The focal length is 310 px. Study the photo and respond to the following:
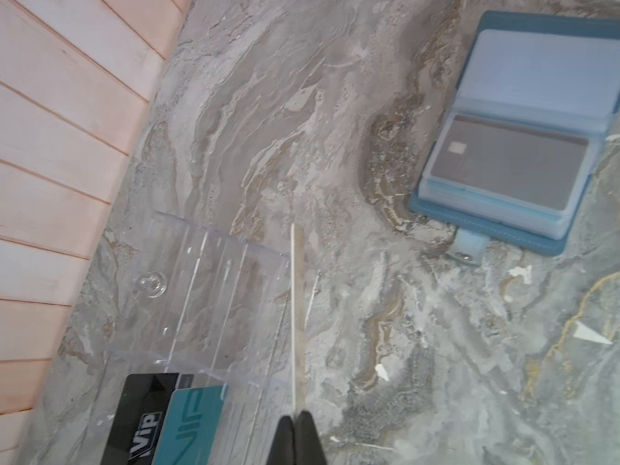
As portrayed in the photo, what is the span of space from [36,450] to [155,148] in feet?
1.218

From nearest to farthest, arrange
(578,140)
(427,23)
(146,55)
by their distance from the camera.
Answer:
(578,140) → (427,23) → (146,55)

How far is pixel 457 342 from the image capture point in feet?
0.744

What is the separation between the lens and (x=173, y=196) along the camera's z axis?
0.361 m

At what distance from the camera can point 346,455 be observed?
0.232 metres

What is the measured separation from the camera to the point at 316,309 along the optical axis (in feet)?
0.881

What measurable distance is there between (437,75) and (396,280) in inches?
6.69

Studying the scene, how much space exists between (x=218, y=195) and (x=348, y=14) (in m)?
0.220

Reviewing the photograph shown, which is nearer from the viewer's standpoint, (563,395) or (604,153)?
(563,395)

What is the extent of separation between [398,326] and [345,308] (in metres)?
0.044

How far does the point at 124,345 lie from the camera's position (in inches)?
13.15

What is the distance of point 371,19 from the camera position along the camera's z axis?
1.057 feet

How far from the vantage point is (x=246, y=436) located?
0.858 feet

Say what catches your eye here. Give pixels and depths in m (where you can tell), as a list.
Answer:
- chip [458, 148]: 0.246 m
- teal credit card [180, 446]: 0.218 m
- clear acrylic slotted rack [214, 311]
- card holder [490, 227]: 0.232 m

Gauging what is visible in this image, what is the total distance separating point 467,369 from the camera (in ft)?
0.723

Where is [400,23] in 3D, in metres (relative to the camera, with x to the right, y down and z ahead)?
(0.083, -0.182, 0.309)

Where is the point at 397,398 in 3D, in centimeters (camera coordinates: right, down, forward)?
(6.5, 11.6, 23.0)

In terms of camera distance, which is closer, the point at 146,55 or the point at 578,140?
the point at 578,140
